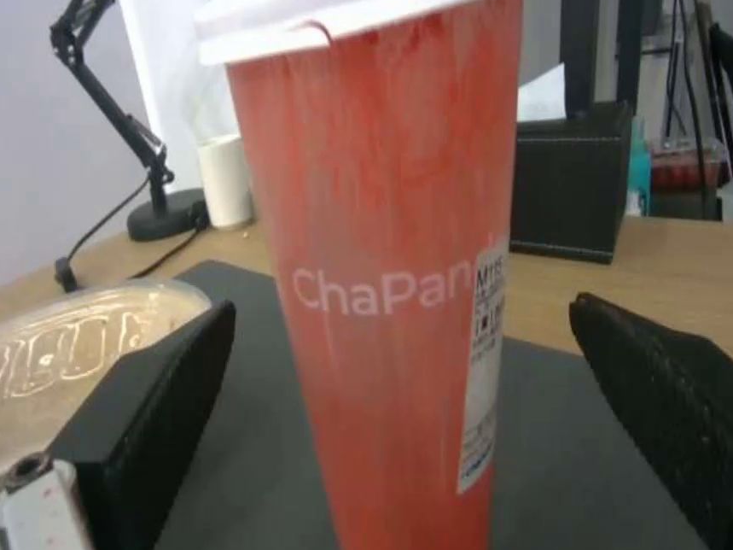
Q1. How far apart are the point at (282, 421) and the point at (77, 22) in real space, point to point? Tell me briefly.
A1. The point at (77, 22) lies at a distance from the point at (282, 421) of about 0.658 meters.

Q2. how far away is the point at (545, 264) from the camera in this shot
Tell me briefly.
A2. The depth of the point at (545, 264) is 0.399 meters.

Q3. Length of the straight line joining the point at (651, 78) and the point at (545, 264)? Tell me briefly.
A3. The distance separating the point at (651, 78) and the point at (545, 264) is roughly 1.240 meters.

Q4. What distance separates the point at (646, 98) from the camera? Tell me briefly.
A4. In camera coordinates, the point at (646, 98) has a depth of 1.297 meters.

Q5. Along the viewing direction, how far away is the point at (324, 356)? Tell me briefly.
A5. Seen from the camera, the point at (324, 356) lies at a depth of 0.109 meters.

